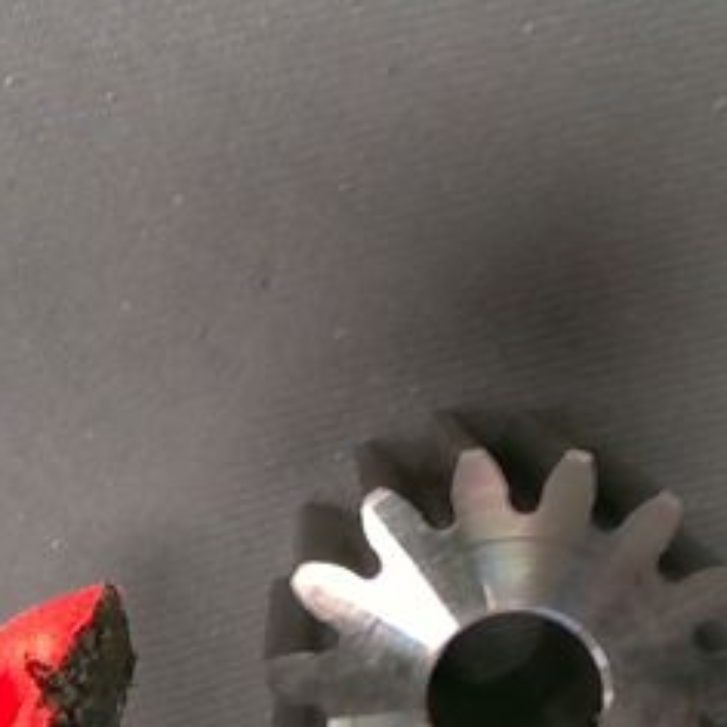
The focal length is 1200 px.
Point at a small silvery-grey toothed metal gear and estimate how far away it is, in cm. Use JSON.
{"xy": [472, 722], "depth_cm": 10.4}
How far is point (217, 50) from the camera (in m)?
0.116
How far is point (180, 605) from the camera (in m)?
0.120
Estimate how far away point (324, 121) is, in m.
0.118
